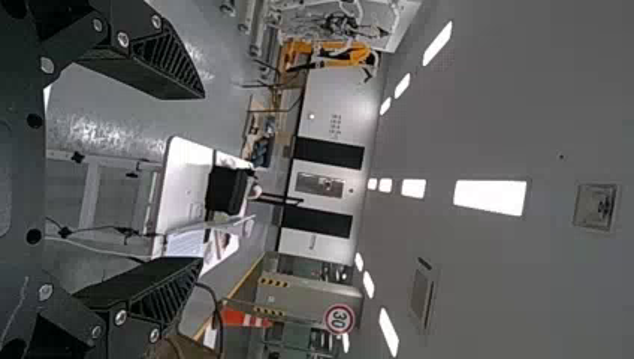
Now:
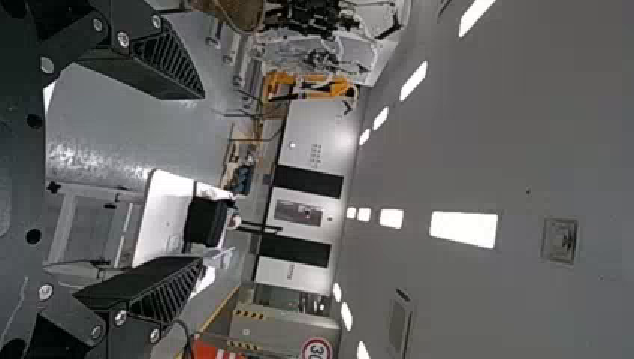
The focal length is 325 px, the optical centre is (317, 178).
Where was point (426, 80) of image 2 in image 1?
[451, 42]
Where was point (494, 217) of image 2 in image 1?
[523, 184]
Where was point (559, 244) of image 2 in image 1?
[594, 210]
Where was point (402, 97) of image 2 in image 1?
[425, 63]
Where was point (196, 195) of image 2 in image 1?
[216, 164]
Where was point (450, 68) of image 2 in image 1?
[478, 27]
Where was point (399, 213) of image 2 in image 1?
[422, 182]
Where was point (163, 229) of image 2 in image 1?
[184, 199]
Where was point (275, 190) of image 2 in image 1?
[296, 163]
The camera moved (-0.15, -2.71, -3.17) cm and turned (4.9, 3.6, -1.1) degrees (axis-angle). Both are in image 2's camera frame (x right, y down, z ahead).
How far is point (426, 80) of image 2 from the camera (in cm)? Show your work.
Same point in image 1: (451, 42)
Lens distortion: small
With the camera's turn undone = (451, 42) rotated by (-4.9, -3.6, 1.1) degrees = (426, 79)
Parallax in y = 79 - 80 = -1 px, too small to triangulate
Estimated depth ≈ 496.6 cm
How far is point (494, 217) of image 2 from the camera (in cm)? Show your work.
Same point in image 1: (523, 184)
Lens distortion: small
With the camera's turn undone = (523, 184) rotated by (-4.9, -3.6, 1.1) degrees = (496, 215)
Parallax in x = 496 - 494 = 2 px, too small to triangulate
Estimated depth ≈ 256.0 cm
